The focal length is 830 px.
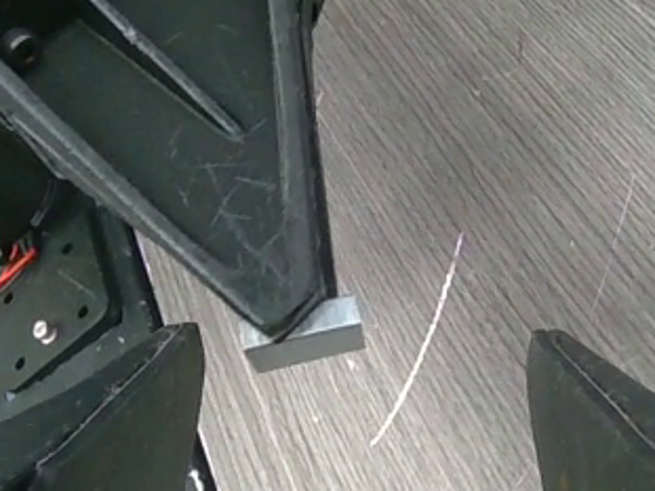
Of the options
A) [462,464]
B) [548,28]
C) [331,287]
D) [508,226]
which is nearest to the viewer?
[331,287]

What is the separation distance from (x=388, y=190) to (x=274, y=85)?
172 millimetres

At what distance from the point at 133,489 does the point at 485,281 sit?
0.617 feet

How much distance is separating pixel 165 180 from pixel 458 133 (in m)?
0.19

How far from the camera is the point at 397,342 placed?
0.29 m

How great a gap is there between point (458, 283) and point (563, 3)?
0.383 ft

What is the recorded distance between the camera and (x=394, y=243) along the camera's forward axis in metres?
0.31

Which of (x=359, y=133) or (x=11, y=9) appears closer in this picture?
(x=11, y=9)

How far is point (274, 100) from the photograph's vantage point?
0.15 m

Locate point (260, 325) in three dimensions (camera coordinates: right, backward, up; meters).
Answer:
(-0.011, -0.137, -0.013)

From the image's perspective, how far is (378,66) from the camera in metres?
0.35

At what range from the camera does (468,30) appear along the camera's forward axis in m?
0.33

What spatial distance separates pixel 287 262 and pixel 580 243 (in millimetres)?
156

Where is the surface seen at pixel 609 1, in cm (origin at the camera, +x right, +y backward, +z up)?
(10.4, -29.9, 9.0)

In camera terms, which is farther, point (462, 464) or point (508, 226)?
point (508, 226)

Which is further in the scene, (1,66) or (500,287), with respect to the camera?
(500,287)

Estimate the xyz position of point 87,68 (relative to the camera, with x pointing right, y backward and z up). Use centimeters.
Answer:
(-4.4, -15.5, 3.3)

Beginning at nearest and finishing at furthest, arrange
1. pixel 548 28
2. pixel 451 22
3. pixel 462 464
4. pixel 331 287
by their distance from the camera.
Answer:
pixel 331 287 → pixel 462 464 → pixel 548 28 → pixel 451 22

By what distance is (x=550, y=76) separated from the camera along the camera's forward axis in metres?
0.30

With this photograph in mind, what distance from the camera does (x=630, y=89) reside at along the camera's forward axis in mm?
279

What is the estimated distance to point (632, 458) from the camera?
3.46 inches

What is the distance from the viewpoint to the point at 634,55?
0.931 feet
